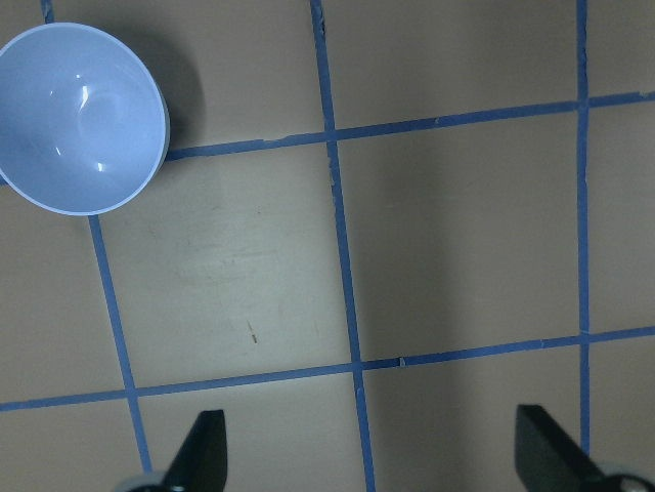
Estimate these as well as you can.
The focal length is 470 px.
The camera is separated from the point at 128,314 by 48.5 centimeters.
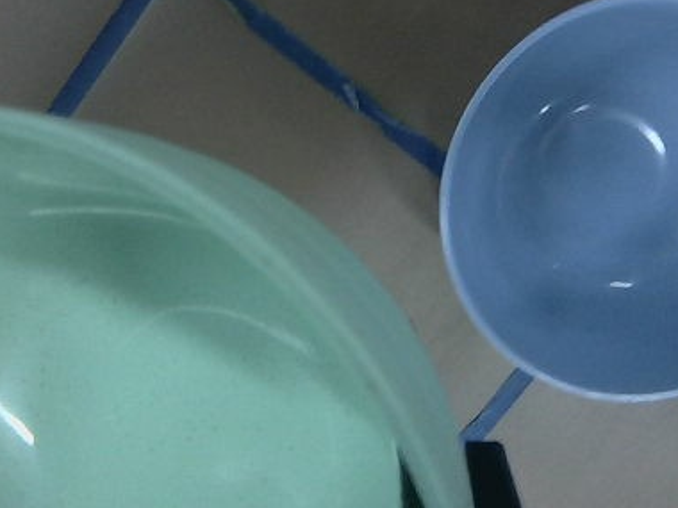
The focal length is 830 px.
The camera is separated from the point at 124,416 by 18.9 centimeters.
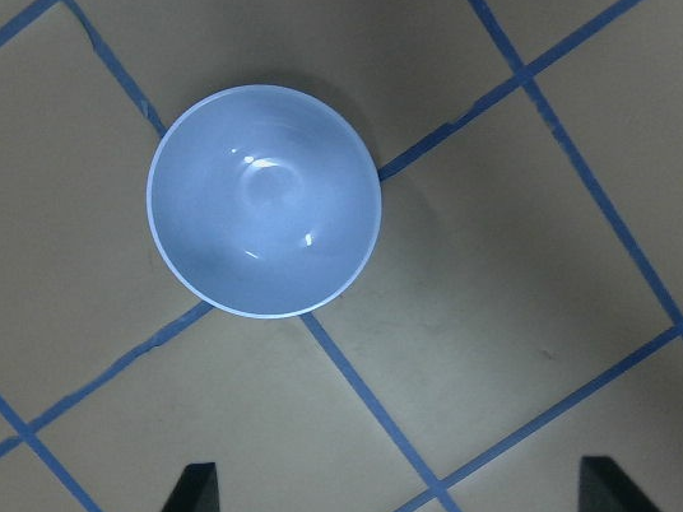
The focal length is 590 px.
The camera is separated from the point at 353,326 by 46.7 centimeters.
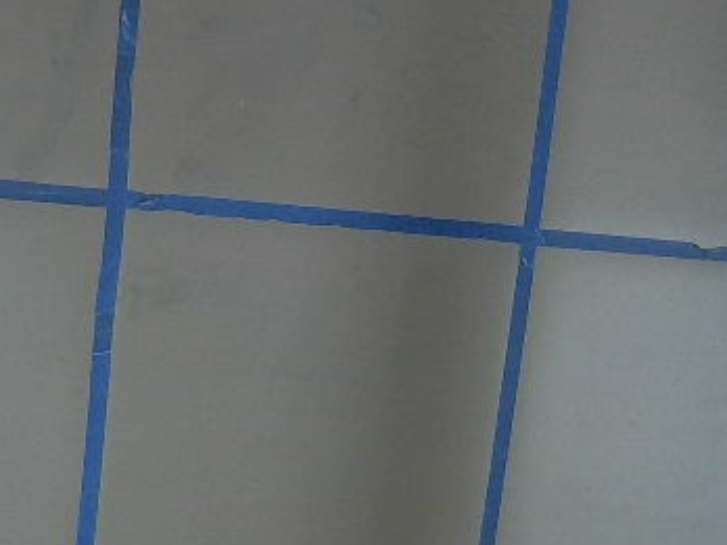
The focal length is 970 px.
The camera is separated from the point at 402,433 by 56.0 centimeters.
